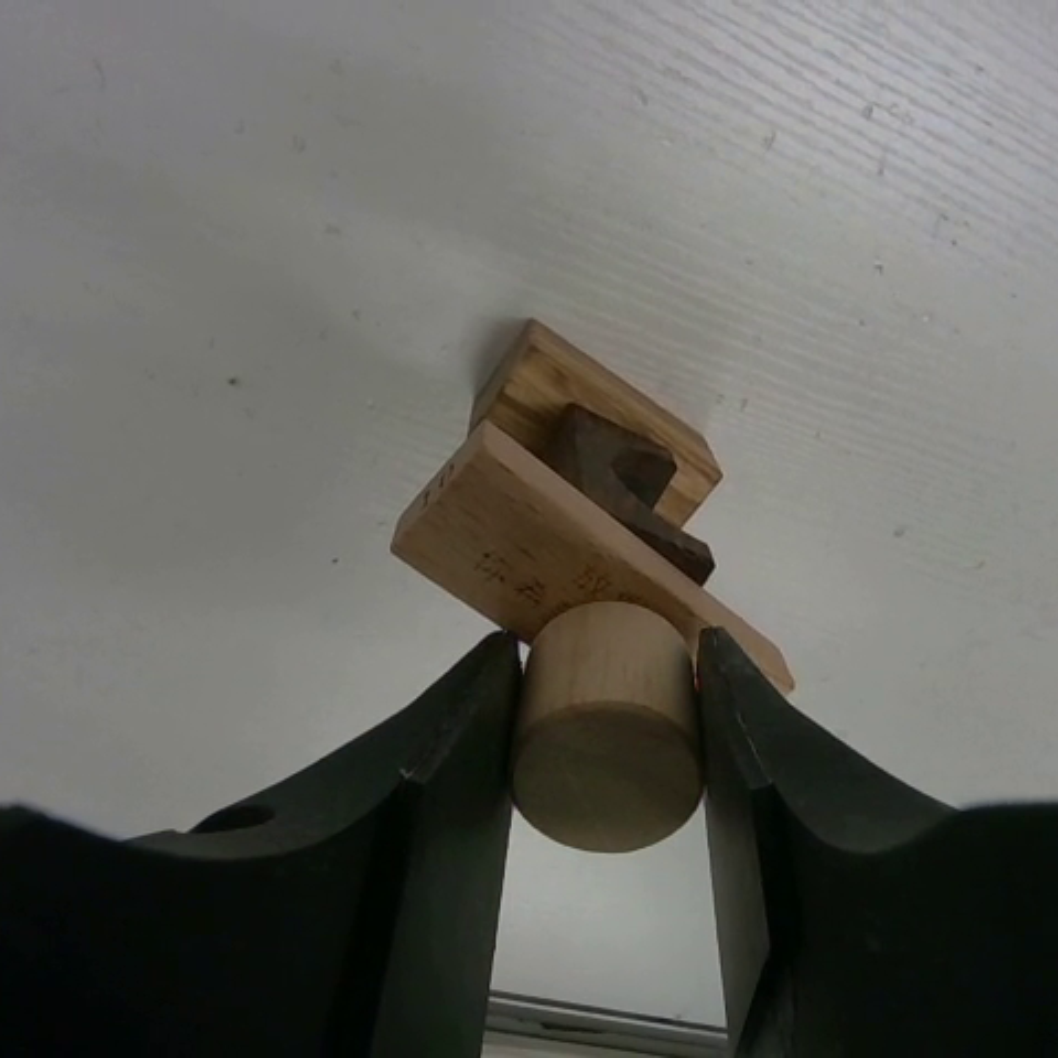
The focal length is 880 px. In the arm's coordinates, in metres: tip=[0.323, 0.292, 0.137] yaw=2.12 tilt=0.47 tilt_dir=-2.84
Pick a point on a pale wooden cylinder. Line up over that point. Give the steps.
Pale wooden cylinder: pixel (605, 746)
Going straight down, the gripper lands at: (610, 648)
Gap right in the image ≈ -0.004 m
Gap up in the image ≈ 0.000 m
Image right, in the arm's axes = (cos(yaw), sin(yaw)) = (cos(2.12), sin(2.12)) = (-0.522, 0.853)
Image up, in the arm's axes = (-sin(yaw), cos(yaw)) = (-0.853, -0.522)
Move = gap right × image right + gap up × image up = -0.004 × (-0.522, 0.853) + 0.000 × (-0.853, -0.522) = (0.002, -0.003) m
Goal = tip + move = (0.323, 0.292) + (0.002, -0.003) = (0.325, 0.289) m
Distance to move = √(0.002² + (-0.003)²) = 0.004 m
Lined up before moving (within 0.02 m)? 0.004 < 0.02, so yes
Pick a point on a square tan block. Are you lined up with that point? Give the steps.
Square tan block: pixel (560, 380)
Going straight down, the gripper lands at: (610, 648)
Gap right in the image ≈ -0.004 m
Gap up in the image ≈ 0.027 m
Image right, in the arm's axes = (cos(yaw), sin(yaw)) = (cos(2.12), sin(2.12)) = (-0.522, 0.853)
Image up, in the arm's axes = (-sin(yaw), cos(yaw)) = (-0.853, -0.522)
Move = gap right × image right + gap up × image up = -0.004 × (-0.522, 0.853) + 0.027 × (-0.853, -0.522) = (-0.021, -0.018) m
Goal = tip + move = (0.323, 0.292) + (-0.021, -0.018) = (0.302, 0.274) m
Distance to move = √((-0.021)² + (-0.018)²) = 0.028 m
Lined up (within 0.02 m)? 0.028 ≥ 0.02, so no
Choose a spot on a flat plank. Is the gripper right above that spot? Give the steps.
Flat plank: pixel (510, 545)
Going straight down, the gripper lands at: (610, 648)
Gap right in the image ≈ -0.015 m
Gap up in the image ≈ 0.019 m
Image right, in the arm's axes = (cos(yaw), sin(yaw)) = (cos(2.12), sin(2.12)) = (-0.522, 0.853)
Image up, in the arm's axes = (-sin(yaw), cos(yaw)) = (-0.853, -0.522)
Move = gap right × image right + gap up × image up = -0.015 × (-0.522, 0.853) + 0.019 × (-0.853, -0.522) = (-0.008, -0.023) m
Goal = tip + move = (0.323, 0.292) + (-0.008, -0.023) = (0.315, 0.269) m
Distance to move = √((-0.008)² + (-0.023)²) = 0.024 m
Lined up (within 0.02 m)? 0.024 ≥ 0.02, so no
